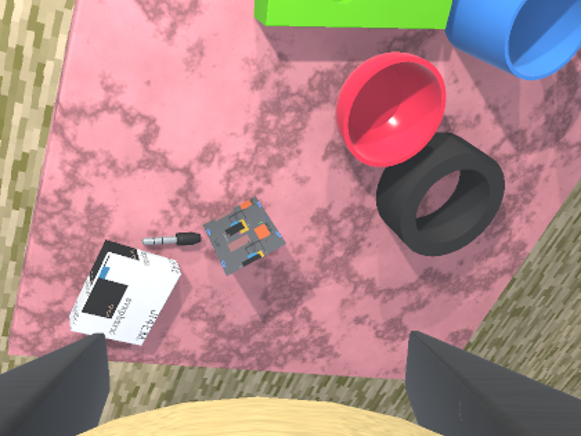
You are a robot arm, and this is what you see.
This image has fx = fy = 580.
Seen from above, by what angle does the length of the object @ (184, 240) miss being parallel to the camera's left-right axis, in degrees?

9

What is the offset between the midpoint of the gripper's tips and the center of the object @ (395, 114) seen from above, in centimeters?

22

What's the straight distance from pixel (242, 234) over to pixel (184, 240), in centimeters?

6

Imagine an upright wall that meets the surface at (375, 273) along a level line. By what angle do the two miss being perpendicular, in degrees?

0

